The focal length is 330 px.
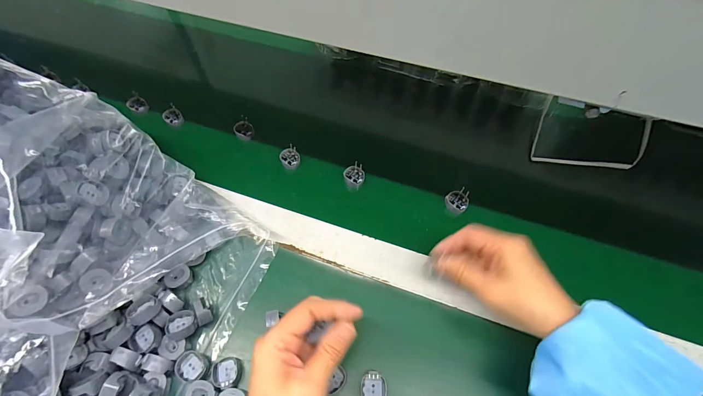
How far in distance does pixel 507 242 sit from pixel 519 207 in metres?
0.454

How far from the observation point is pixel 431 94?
61.7 cm

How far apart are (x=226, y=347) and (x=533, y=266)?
31.0 centimetres

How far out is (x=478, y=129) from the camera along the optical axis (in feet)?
2.067

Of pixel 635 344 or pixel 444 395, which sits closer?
pixel 635 344

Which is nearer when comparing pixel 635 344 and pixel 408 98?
pixel 635 344

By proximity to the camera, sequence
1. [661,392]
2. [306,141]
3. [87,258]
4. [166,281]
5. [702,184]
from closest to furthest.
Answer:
[661,392]
[87,258]
[166,281]
[702,184]
[306,141]

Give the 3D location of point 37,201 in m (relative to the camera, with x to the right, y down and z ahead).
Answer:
(-0.308, 0.003, 0.323)

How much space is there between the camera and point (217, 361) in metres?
0.334

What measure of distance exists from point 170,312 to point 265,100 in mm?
721

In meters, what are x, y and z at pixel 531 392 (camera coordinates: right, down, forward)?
(0.144, 0.155, 0.262)

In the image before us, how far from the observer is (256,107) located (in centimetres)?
95.4

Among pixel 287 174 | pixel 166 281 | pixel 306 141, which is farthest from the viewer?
pixel 306 141

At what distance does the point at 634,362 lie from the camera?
240 mm

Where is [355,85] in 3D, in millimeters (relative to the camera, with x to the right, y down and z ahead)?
(8, -227, 660)

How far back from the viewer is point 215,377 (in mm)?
324

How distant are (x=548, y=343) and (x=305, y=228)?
276 millimetres

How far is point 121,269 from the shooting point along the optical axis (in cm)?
32.0

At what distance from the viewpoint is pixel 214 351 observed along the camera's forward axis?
0.339 meters

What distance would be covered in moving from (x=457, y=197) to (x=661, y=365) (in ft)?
0.811

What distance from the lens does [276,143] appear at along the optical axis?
100.6 centimetres

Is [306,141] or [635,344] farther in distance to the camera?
[306,141]

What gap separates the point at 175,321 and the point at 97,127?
23.4 centimetres
